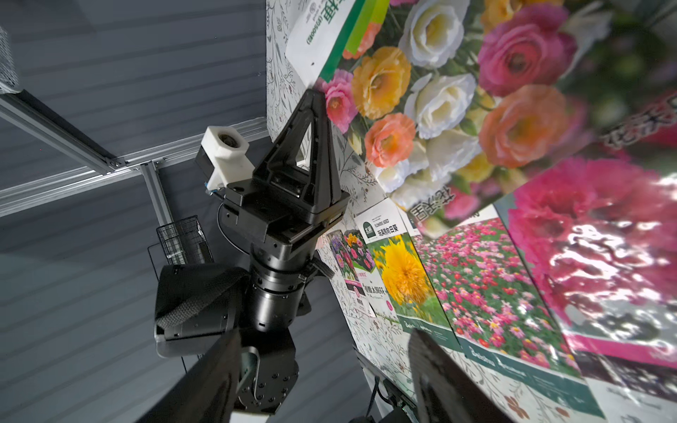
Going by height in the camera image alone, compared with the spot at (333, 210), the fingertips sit lower.
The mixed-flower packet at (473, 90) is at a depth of 150 mm.
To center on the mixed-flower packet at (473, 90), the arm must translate right.
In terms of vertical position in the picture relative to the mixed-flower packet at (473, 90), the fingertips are further down.
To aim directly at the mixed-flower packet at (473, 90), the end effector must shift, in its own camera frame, up.
